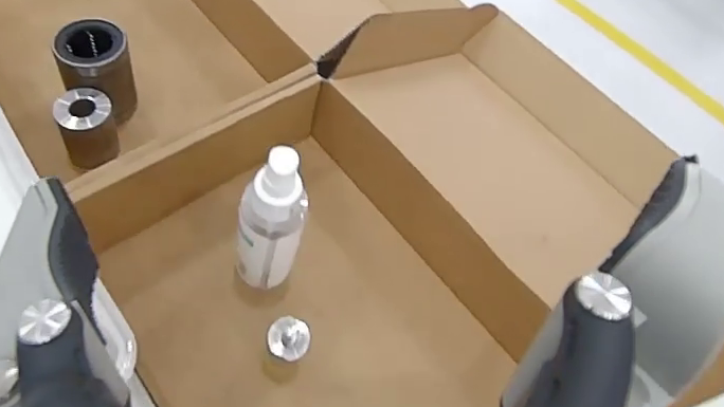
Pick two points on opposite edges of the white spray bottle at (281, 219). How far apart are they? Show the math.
Real size ≈ 3.9 cm
Edges: (238, 209), (305, 225)
Apparent size = sqrt((305 - 238)^2 + (225 - 209)^2) = 69 px
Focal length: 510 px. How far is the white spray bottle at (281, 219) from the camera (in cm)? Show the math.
Depth = focal length * real size / apparent size = 510 * 3.9 / 69 = 28.8 cm
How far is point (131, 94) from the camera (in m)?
0.40
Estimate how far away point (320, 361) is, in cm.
33.6
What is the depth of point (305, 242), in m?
0.38
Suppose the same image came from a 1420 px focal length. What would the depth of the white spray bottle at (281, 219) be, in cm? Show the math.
Depth = focal length * real size / apparent size = 1420 * 3.9 / 69 = 80.3 cm
